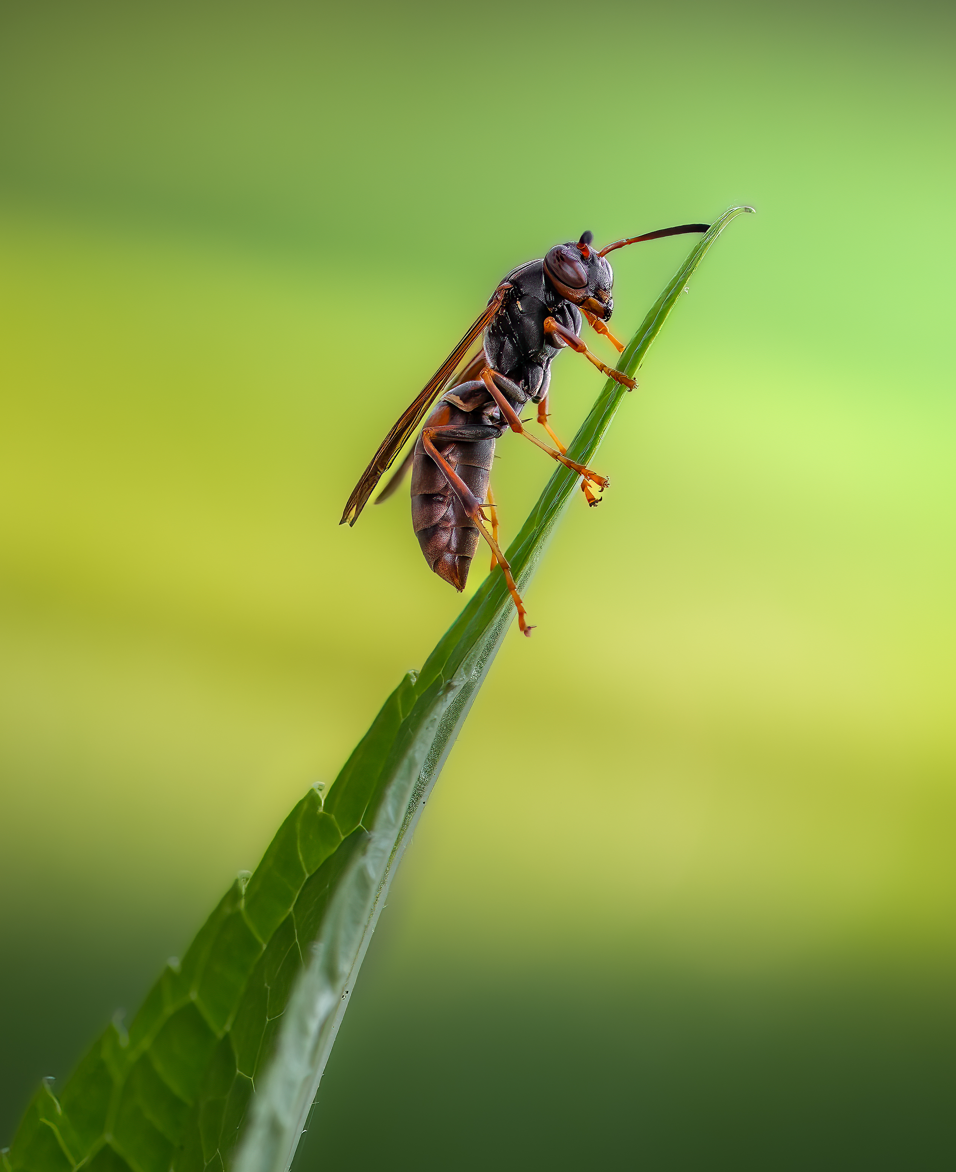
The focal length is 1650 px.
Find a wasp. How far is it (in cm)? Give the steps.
Location: (497, 403)
Edge pixels: (420, 544), (592, 234)
Apparent size = sqrt((592 - 420)**2 + (544 - 234)**2) = 355 px
True size ~ 1.8 cm
Distance = focal length * true size / apparent size = 1650 * 1.8 / 355 = 8.4 cm
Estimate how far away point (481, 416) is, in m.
0.082
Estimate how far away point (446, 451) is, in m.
0.081
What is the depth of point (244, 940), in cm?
4.7
